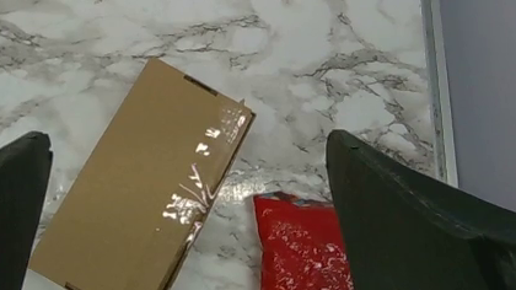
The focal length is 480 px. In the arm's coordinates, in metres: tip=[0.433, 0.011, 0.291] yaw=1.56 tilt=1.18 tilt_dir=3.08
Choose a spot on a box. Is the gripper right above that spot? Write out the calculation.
Box: at (144, 193)
Spot straight below the gripper: (162, 195)
Error right in the image: about -0.014 m
Error up in the image: about 0.002 m
Image right, in the arm's axes = (cos(yaw), sin(yaw)) = (cos(1.56), sin(1.56)) = (0.011, 1.000)
Image up, in the arm's axes = (-sin(yaw), cos(yaw)) = (-1.000, 0.011)
Move = error right * image right + error up * image up = -0.014 * (0.011, 1.000) + 0.002 * (-1.000, 0.011) = (-0.002, -0.014) m
New position = tip + move = (0.433, 0.011) + (-0.002, -0.014) = (0.431, -0.003) m
Distance to move = sqrt((-0.002)^2 + (-0.014)^2) = 0.014 m
Lined up (within 0.02 m)? 0.014 < 0.02, so yes
